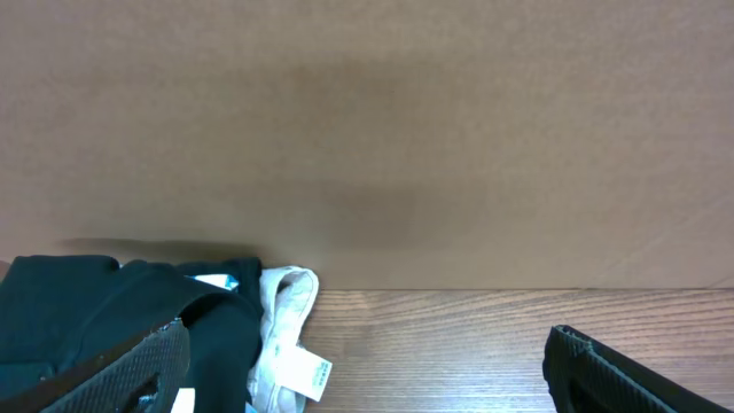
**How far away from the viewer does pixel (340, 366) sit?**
43.2 cm

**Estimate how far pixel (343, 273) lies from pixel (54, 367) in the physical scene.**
25.5 cm

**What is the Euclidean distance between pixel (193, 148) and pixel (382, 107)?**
12.4 cm

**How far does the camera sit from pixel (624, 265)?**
38.6 cm

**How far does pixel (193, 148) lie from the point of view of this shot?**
23.5 cm

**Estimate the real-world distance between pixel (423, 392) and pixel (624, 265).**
25.3 cm

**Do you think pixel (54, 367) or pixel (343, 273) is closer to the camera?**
pixel (54, 367)

